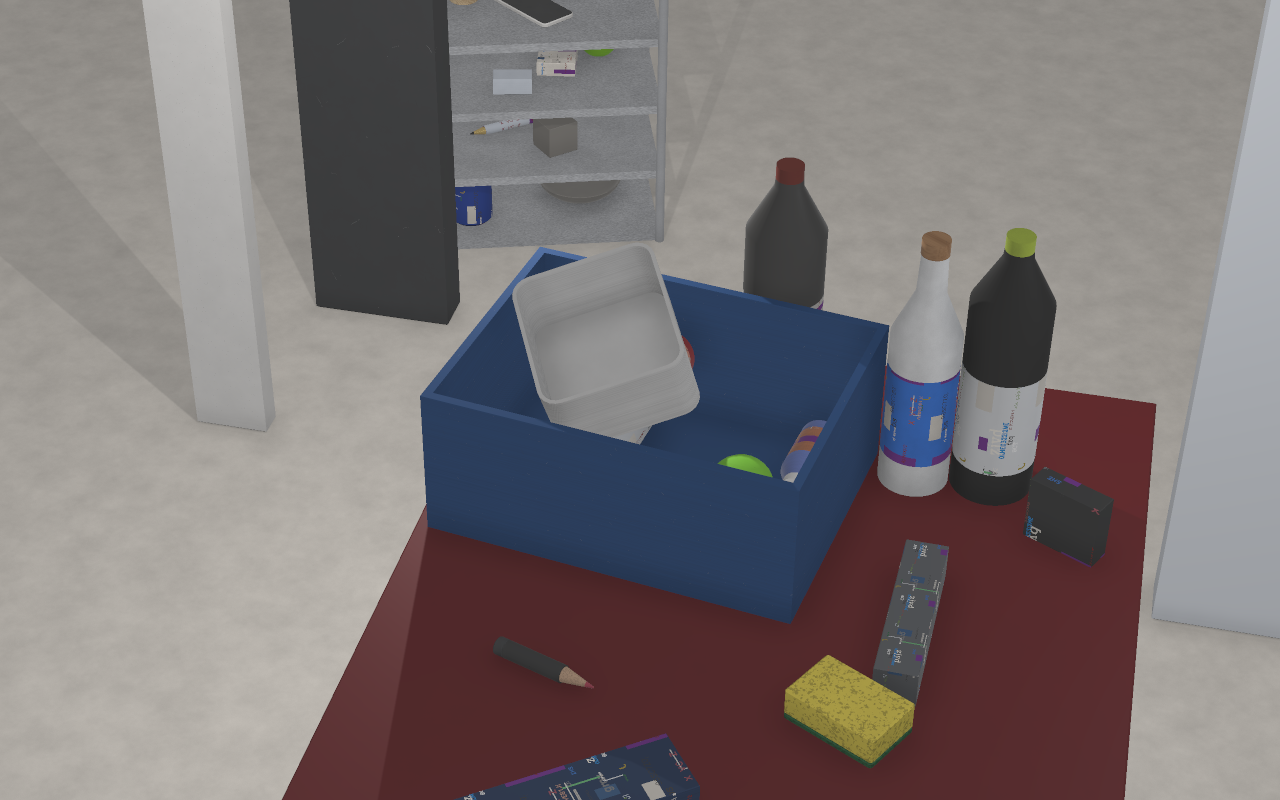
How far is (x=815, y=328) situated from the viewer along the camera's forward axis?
2.40 m

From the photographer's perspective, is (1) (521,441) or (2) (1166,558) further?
(2) (1166,558)

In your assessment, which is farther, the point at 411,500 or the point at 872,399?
the point at 411,500

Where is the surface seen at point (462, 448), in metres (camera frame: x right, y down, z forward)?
(-0.179, 0.049, 2.289)

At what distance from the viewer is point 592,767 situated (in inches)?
78.77

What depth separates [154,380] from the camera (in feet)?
12.76

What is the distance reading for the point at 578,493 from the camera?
89.11 inches

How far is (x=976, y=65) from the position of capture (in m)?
4.84

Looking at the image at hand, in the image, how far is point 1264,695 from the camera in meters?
3.29

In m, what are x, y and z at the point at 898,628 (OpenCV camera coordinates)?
(0.250, 0.221, 2.191)

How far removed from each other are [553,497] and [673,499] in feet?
0.44

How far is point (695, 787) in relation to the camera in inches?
78.08

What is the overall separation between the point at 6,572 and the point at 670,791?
1.81m

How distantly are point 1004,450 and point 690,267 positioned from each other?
6.147 ft

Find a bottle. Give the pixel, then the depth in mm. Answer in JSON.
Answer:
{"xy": [1003, 377], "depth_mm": 2310}

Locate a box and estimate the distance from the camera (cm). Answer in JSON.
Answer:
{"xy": [1068, 516], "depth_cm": 231.5}

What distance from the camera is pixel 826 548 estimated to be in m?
2.34

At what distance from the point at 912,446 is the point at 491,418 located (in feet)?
1.49

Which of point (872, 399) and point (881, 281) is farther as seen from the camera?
point (881, 281)
